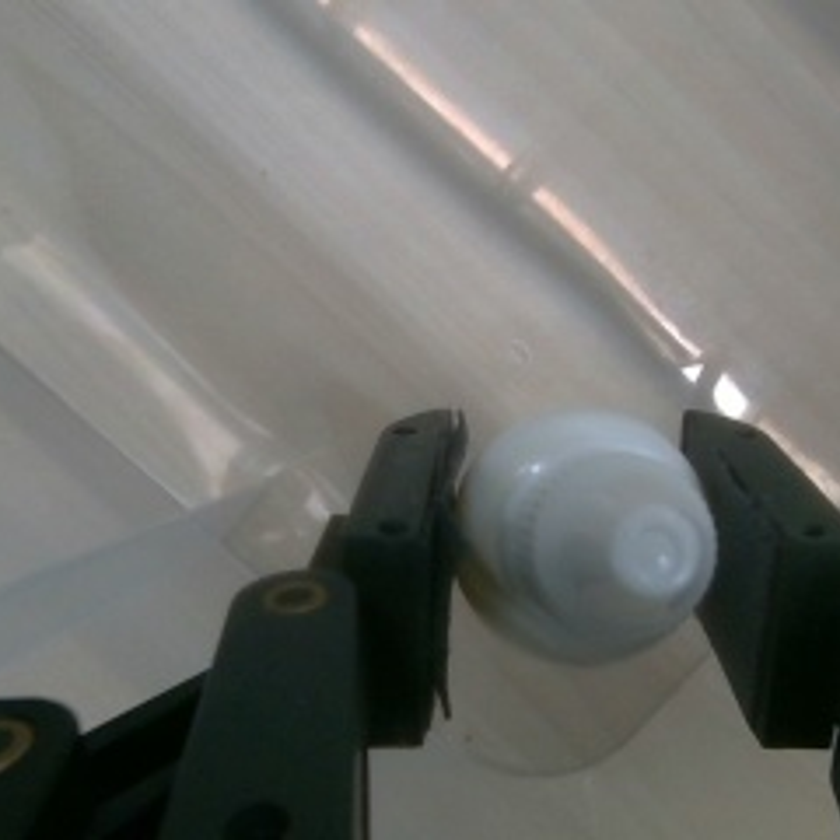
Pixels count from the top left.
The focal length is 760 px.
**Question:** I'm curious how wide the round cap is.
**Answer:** About 2.8 centimeters, judging by the image.

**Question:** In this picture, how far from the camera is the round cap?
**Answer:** Its depth is about 7.3 centimeters.

